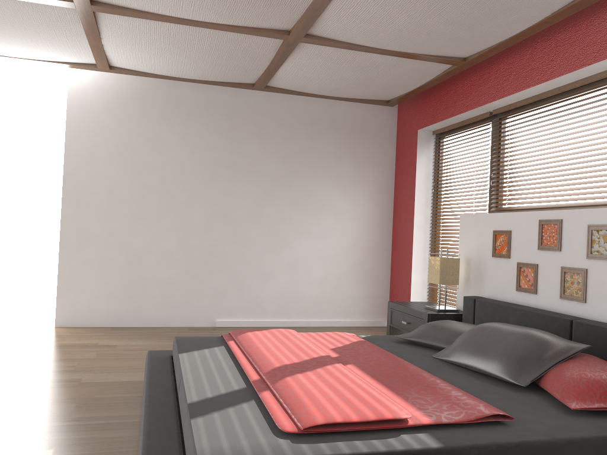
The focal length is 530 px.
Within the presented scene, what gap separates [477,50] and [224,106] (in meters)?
2.57

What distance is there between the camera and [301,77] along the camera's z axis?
4.58m

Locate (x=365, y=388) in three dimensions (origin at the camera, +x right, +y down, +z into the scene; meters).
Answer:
(0.25, 0.65, 2.12)

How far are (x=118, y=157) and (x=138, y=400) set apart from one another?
283 centimetres

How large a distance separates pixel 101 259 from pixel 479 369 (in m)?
3.73

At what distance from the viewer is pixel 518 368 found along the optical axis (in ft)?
7.97

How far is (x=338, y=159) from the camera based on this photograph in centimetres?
568

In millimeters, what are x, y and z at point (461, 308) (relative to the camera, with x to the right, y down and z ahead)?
(1291, 661, 4297)

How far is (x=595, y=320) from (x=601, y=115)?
52.2 inches

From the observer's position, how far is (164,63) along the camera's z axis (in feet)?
14.1

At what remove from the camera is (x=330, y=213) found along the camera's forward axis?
5659mm

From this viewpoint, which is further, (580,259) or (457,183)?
(457,183)

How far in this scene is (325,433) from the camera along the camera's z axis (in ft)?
5.75

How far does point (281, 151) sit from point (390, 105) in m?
1.23

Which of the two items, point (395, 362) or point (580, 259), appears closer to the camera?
point (395, 362)

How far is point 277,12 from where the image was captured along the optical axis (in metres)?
3.29

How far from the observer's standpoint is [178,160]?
523 centimetres

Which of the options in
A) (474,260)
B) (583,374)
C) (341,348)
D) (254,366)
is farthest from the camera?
(474,260)

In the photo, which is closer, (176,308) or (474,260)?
(474,260)

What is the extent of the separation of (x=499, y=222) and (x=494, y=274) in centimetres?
39

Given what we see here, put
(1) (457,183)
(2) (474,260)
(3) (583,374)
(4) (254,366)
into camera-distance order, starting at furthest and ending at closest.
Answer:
1. (1) (457,183)
2. (2) (474,260)
3. (4) (254,366)
4. (3) (583,374)

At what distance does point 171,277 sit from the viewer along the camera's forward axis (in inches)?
205

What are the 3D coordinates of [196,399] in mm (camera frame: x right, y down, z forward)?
(-415, 668, 2040)
